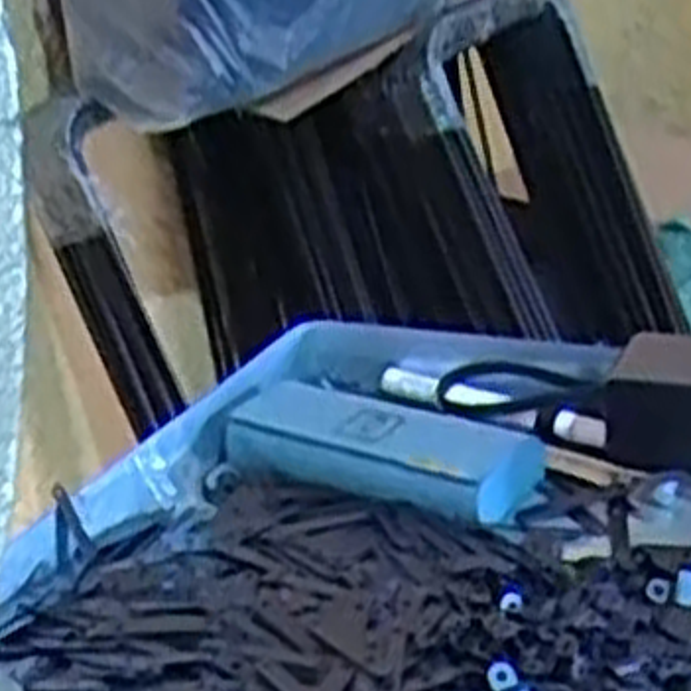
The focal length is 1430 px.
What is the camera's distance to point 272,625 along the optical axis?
57.3 centimetres

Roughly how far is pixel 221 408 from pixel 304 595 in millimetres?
182

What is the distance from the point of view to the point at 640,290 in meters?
1.796

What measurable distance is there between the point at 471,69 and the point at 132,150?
463mm

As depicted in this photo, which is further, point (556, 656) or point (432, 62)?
point (432, 62)

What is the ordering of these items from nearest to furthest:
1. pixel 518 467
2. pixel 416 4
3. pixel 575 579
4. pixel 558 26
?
pixel 575 579 → pixel 518 467 → pixel 416 4 → pixel 558 26

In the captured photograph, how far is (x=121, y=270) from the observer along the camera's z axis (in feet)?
5.023

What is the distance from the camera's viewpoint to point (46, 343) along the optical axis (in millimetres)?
1671

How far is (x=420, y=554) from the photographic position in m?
0.620

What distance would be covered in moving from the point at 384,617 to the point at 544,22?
1273mm

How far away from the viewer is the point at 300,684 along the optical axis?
1.772ft

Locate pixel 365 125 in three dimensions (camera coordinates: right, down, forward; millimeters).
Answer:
(23, -250, 1645)

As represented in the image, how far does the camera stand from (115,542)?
2.230 feet

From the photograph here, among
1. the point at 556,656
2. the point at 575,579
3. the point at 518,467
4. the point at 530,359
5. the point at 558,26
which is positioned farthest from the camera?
the point at 558,26

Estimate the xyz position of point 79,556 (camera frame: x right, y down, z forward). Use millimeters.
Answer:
(-121, 96, 648)

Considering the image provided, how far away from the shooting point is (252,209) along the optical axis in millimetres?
1733

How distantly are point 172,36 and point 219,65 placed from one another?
5.2 centimetres

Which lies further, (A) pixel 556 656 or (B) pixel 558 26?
(B) pixel 558 26

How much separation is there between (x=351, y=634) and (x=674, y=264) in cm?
144.9

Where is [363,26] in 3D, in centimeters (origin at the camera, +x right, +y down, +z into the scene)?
(1.8, -32.9, 149.7)

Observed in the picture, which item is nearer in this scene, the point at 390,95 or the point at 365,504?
the point at 365,504

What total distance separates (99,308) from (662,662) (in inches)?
44.06

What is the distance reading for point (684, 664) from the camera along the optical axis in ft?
1.740
